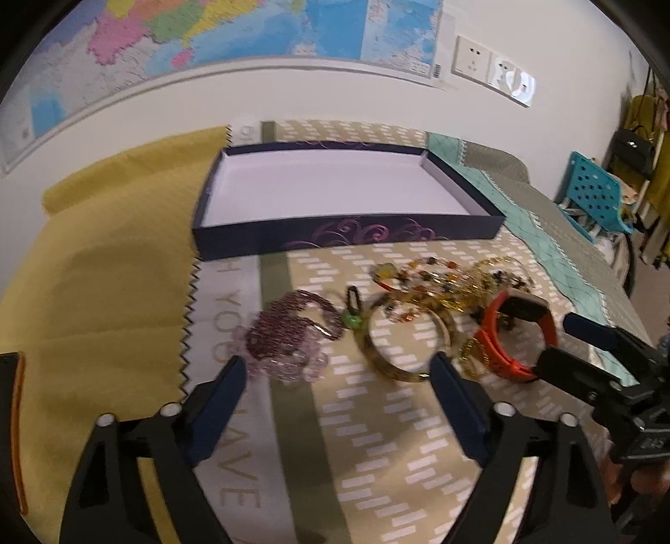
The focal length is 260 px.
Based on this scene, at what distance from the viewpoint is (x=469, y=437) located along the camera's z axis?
6.4 cm

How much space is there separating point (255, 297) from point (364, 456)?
0.118 m

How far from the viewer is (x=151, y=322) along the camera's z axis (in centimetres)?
14.0

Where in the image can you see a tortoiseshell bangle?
[402, 364]

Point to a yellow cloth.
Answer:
[105, 293]

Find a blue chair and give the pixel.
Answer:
(595,197)

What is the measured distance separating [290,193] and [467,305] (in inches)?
7.86

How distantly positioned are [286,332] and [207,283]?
0.074 m

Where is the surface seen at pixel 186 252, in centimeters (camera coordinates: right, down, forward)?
(-12.4, -3.0, 18.6)

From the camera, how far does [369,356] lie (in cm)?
14.5

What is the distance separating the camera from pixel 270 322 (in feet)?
0.481

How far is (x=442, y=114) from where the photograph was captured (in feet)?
1.252

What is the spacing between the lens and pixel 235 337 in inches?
5.67

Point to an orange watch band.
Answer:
(511, 335)

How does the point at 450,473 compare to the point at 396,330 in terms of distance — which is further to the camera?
the point at 396,330

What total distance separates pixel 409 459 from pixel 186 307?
6.46 inches

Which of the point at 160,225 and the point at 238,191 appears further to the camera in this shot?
the point at 238,191

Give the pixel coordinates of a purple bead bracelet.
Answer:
(289,331)

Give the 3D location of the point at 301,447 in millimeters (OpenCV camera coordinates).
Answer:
(-17, 77, 107)

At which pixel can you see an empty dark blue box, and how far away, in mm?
[348, 237], 200 mm

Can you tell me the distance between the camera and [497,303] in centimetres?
15.0

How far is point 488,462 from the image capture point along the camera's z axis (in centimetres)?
4.5

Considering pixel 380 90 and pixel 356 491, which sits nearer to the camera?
pixel 356 491
